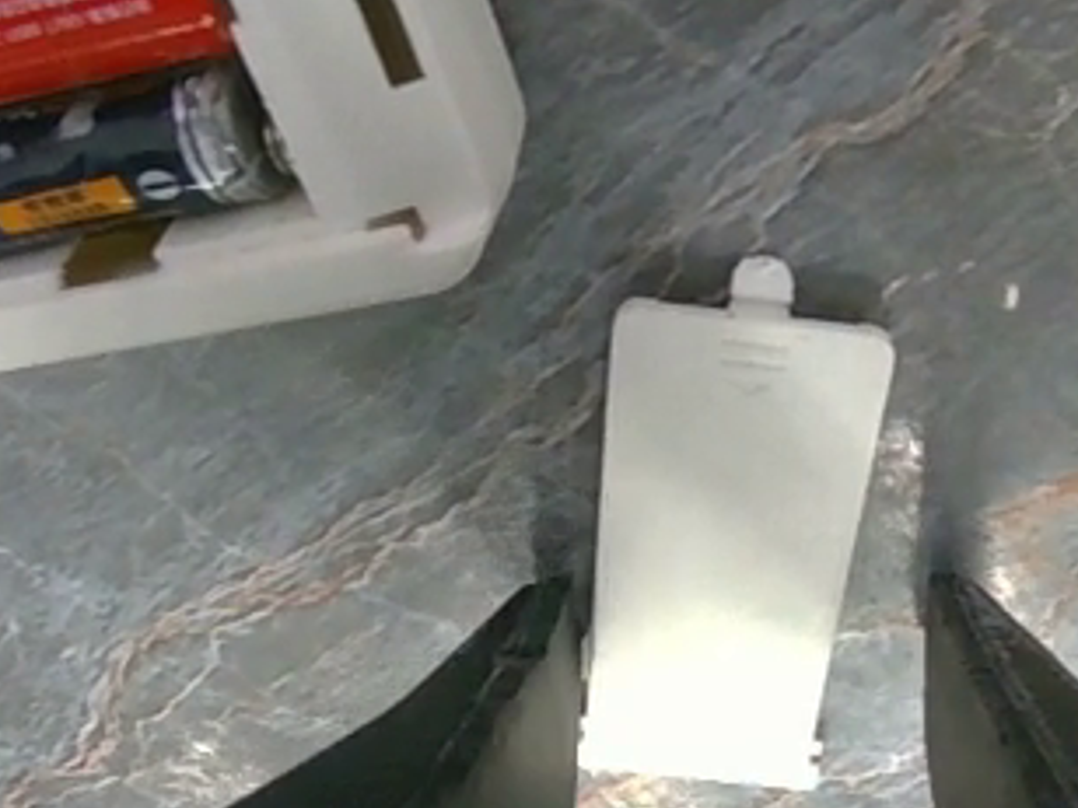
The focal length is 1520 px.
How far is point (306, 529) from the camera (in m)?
0.147
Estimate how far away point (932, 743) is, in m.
0.135
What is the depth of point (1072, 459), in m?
0.138
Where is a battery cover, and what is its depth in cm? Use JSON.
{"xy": [747, 386], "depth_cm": 13.1}
